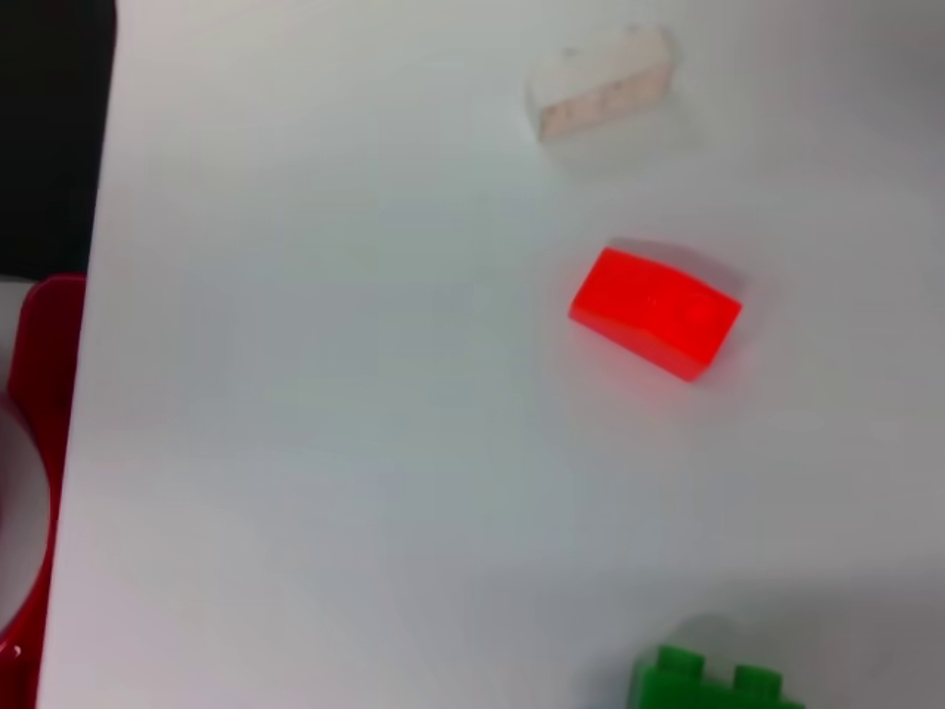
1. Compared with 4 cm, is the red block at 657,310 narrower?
yes
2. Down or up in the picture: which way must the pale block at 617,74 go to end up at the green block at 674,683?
down
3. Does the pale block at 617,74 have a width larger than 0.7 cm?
yes
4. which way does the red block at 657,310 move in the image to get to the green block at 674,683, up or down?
down
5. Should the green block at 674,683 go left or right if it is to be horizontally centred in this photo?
left
